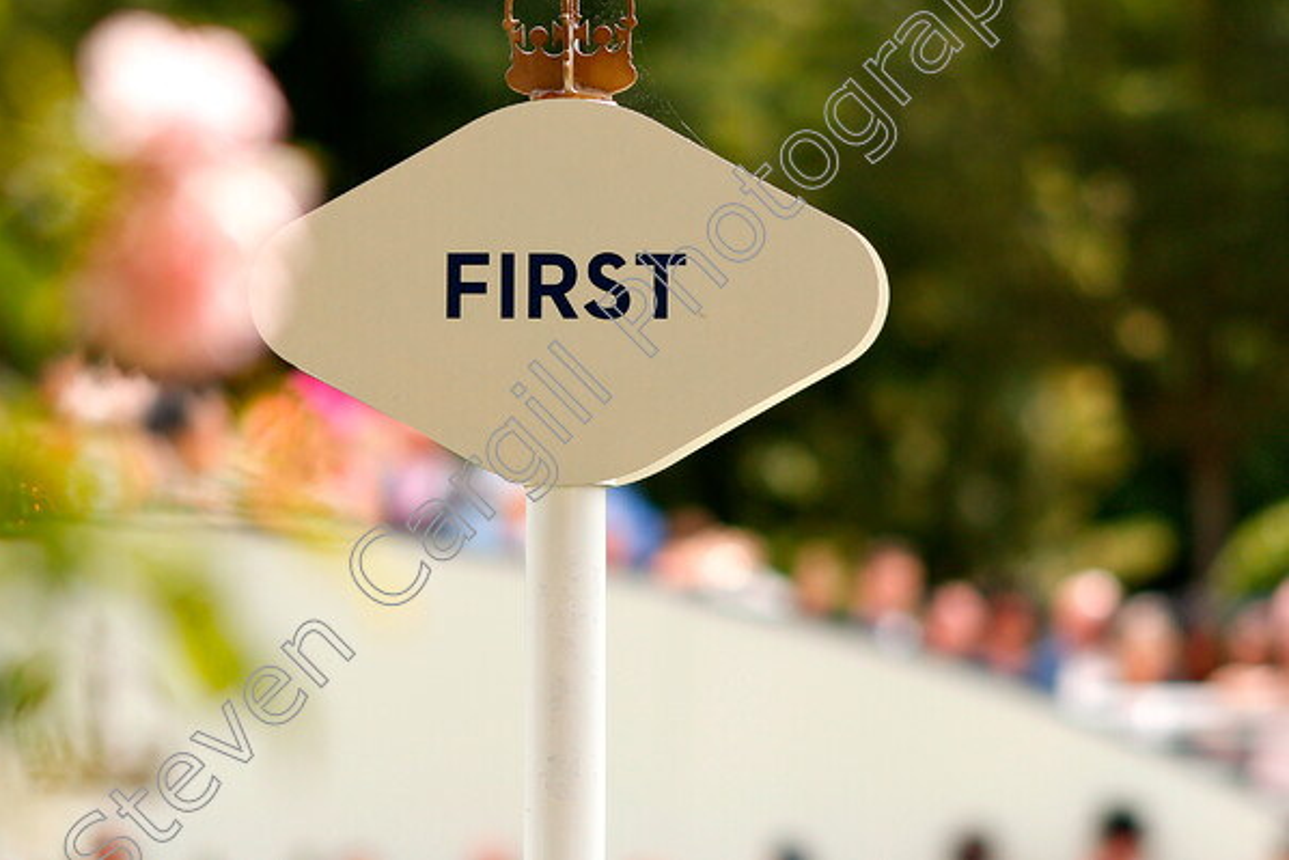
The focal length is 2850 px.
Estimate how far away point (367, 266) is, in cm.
203.4
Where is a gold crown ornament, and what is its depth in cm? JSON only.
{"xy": [570, 37], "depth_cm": 205.2}
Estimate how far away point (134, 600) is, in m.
1.48
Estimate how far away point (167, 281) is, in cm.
163.3
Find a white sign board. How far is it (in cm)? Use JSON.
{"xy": [567, 294], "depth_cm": 201.7}
